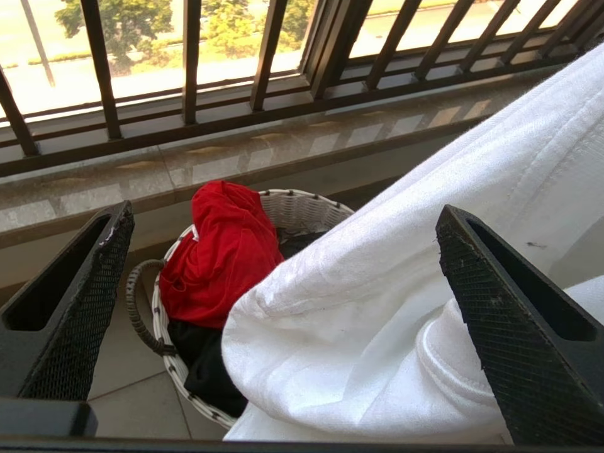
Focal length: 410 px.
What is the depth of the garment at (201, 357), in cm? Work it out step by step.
Real size: about 12.0 cm
Opposite edges: (189, 323), (221, 410)
Size in the image = sqrt((221 - 189)^2 + (410 - 323)^2) = 93 px
Depth = focal length * real size / size in the image = 410 * 12.0 / 93 = 52.9 cm
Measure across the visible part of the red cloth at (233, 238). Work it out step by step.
Real size: about 21.4 cm
Opposite edges: (196, 324), (254, 191)
Size in the image = sqrt((254 - 196)^2 + (324 - 191)^2) = 145 px
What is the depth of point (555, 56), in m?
0.999
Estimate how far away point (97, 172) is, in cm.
67.6
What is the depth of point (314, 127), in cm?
83.1
